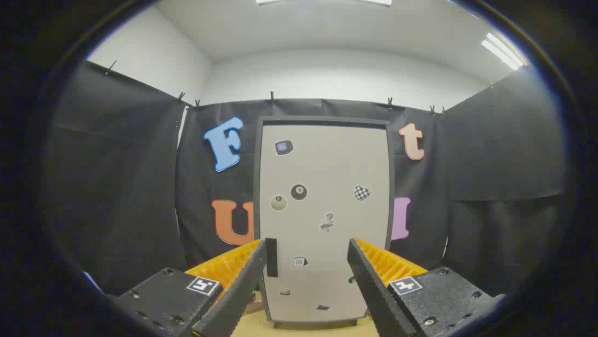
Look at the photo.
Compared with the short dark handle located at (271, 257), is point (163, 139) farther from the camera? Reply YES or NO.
YES

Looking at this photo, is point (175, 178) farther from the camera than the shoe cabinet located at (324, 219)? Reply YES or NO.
YES

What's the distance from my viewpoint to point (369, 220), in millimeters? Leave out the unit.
410

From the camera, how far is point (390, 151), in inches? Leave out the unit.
17.2

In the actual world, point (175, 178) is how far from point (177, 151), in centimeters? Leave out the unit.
21.9

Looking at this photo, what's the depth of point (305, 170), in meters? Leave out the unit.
0.446

